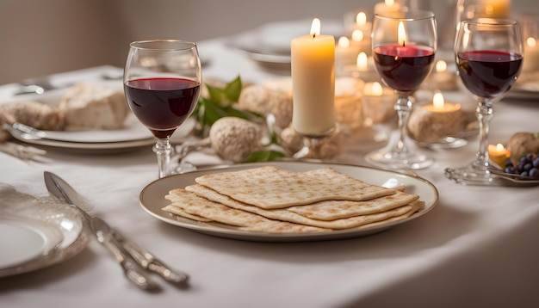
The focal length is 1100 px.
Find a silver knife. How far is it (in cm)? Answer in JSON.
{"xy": [98, 232], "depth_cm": 95.8}
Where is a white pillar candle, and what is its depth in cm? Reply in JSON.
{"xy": [313, 83], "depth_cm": 119.2}
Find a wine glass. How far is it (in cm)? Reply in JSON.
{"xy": [485, 80], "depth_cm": 112.9}
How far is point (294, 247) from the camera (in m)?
0.947
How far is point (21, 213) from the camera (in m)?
0.978
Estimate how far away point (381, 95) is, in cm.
130.6
